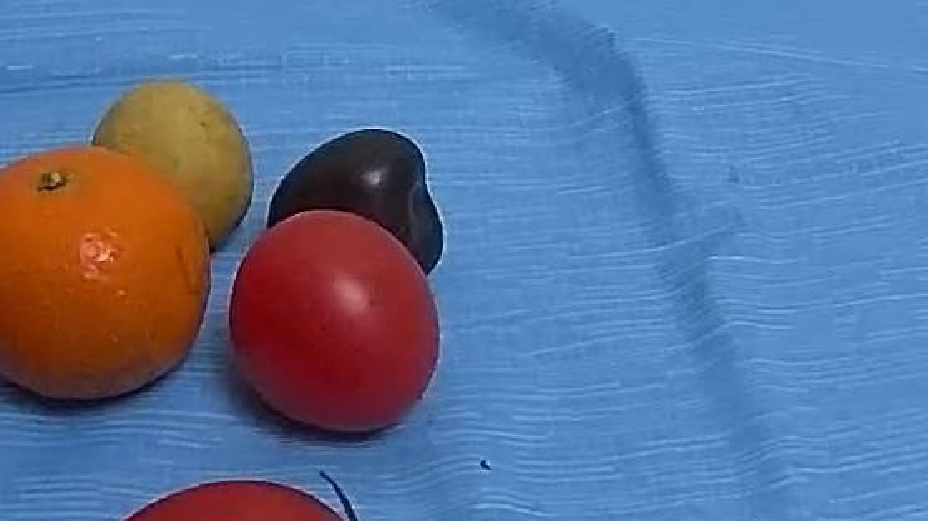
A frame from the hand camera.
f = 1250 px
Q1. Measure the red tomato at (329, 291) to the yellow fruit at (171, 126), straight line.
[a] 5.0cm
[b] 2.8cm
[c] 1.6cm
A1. a

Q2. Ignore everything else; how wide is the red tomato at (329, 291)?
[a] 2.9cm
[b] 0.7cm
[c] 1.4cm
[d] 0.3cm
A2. a

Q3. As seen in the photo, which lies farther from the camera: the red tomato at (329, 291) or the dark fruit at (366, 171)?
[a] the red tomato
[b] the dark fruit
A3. b

